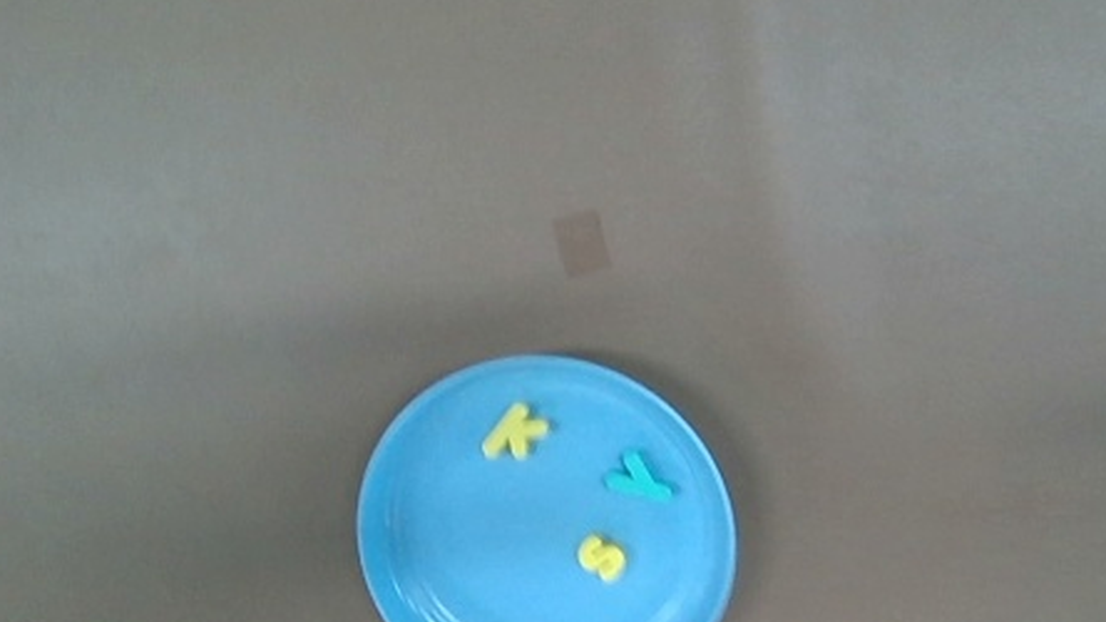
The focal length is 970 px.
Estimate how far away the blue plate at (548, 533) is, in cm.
51.0
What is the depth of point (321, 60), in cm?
47.2
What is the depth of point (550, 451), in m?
0.51
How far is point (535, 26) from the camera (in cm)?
46.3
